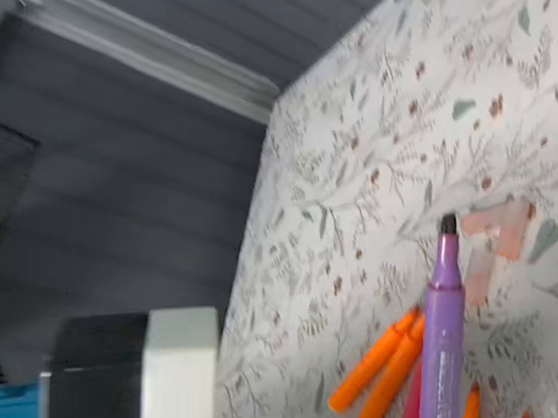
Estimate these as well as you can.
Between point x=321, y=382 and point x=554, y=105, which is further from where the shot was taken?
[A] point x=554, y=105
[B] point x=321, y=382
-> [B]
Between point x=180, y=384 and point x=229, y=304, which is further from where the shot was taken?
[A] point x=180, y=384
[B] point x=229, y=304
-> [B]
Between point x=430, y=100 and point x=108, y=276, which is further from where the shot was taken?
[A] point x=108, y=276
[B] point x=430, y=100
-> [A]
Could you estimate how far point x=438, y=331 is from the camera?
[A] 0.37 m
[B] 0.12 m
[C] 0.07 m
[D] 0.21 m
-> [D]
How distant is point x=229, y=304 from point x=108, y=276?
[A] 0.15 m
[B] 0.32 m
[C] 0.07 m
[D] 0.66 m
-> [A]
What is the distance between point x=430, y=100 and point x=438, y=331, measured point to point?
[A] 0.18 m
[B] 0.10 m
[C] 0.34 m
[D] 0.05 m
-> [C]
